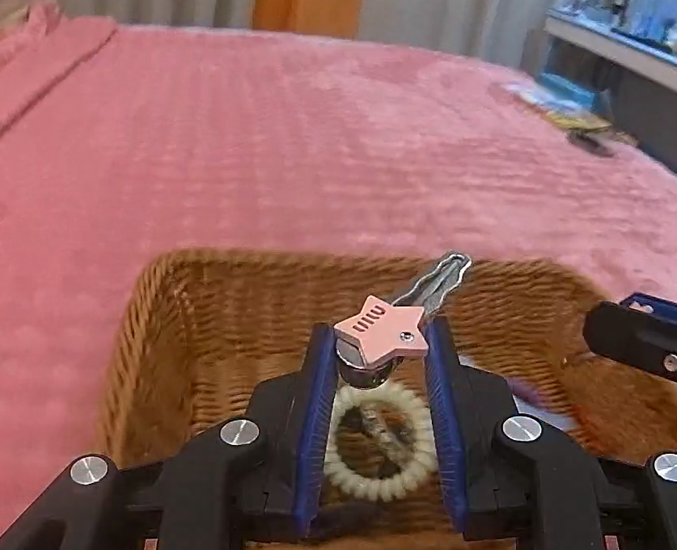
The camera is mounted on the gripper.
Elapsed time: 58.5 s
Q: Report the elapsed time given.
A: The elapsed time is 58.5 s.
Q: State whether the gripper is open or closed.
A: The gripper is partly closed around a hair clip.
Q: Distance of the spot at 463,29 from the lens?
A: Approx. 185.9 cm
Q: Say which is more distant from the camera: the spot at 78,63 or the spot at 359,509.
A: The spot at 78,63
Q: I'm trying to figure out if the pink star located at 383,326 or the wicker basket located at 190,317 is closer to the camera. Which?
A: The pink star
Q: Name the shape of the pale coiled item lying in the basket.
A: A round ring
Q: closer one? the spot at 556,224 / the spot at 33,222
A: The spot at 33,222
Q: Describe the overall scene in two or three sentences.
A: A black and blue gripper is holding a metal hair clip with a pink decoration above a brown woven basket. The basket sits on a bed with a pink cover and has a pale coiled ring inside it. Curtains and a cluttered white surface are visible in the background.
